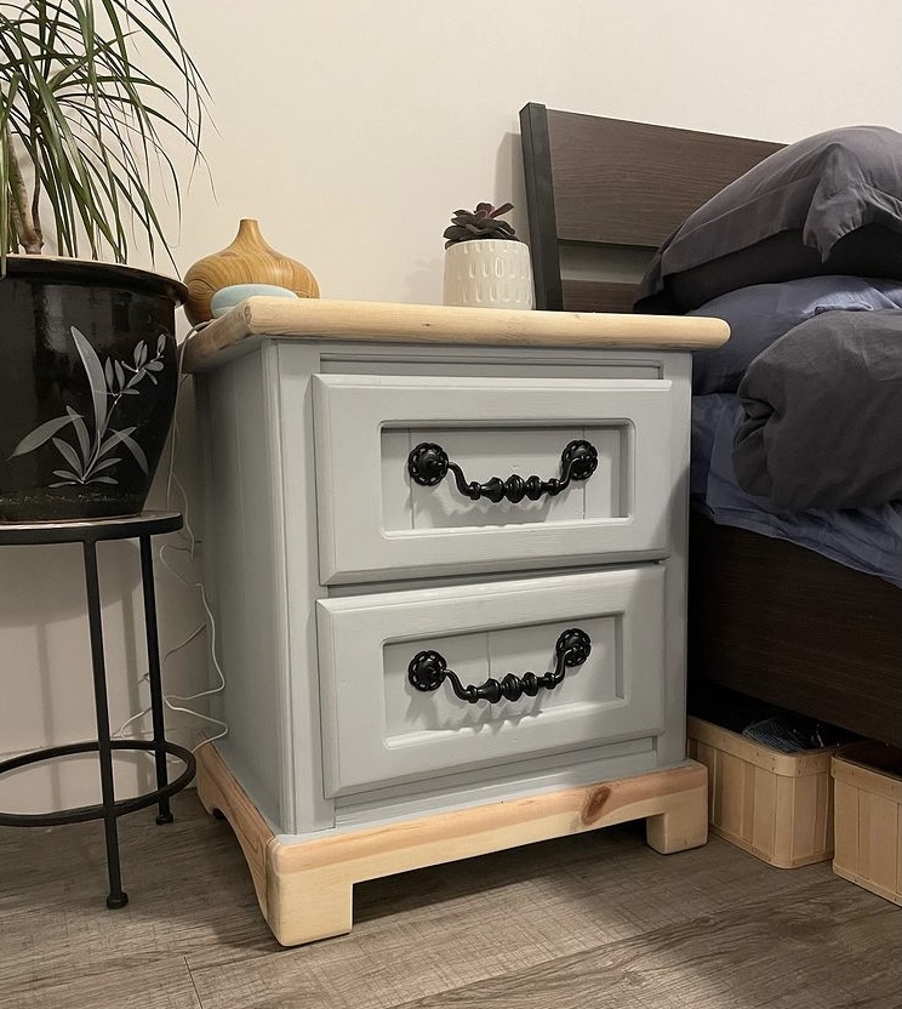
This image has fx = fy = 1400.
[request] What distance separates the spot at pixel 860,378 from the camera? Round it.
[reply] 4 feet
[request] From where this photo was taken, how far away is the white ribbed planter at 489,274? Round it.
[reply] 5 feet
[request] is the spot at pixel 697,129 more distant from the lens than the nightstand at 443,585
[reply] yes
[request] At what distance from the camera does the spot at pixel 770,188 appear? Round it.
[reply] 5 feet
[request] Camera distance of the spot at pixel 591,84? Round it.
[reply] 6 feet
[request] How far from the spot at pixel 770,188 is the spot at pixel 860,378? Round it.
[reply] 1 foot
